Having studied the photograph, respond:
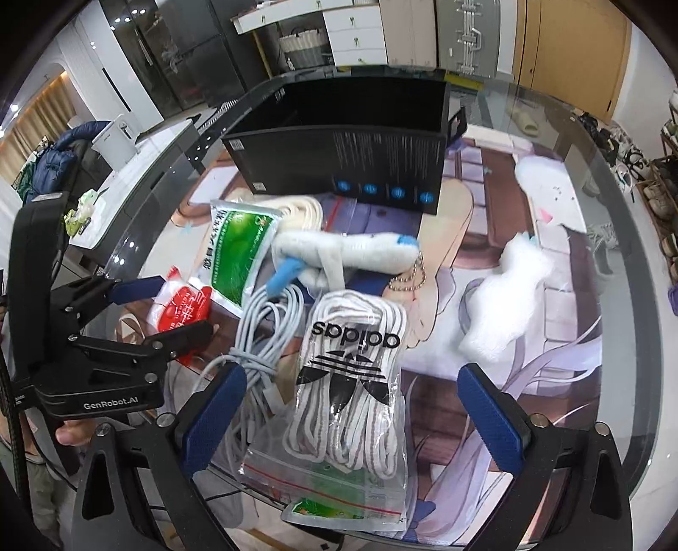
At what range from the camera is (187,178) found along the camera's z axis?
0.302 meters

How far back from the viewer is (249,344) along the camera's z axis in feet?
0.491

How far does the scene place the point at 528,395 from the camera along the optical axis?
126mm

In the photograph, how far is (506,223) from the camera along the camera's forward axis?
0.587ft

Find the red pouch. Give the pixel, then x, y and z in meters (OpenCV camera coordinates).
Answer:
[182,311], at (-0.124, 0.013, 0.161)

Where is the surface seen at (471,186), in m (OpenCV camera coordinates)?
(0.107, -0.095, 0.200)

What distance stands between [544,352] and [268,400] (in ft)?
0.582

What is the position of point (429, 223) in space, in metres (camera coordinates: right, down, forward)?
(0.059, -0.053, 0.188)

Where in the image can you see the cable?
(258,338)

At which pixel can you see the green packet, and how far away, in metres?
[237, 250], 0.173 metres

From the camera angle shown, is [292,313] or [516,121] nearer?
[292,313]

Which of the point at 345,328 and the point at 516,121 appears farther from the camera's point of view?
the point at 516,121

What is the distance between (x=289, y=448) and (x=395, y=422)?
0.170 ft

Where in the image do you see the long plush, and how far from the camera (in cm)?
[348, 254], 14.7 cm

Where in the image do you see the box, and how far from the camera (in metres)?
(339,157), 0.165 metres

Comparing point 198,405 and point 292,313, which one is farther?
point 292,313

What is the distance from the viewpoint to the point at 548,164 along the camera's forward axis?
20.3 centimetres

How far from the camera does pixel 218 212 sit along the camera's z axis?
175mm

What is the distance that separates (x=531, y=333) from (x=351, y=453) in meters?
0.134

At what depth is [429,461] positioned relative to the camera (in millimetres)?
121

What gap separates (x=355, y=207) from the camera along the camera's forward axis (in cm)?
20.3

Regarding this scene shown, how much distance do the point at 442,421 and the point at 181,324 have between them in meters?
0.183
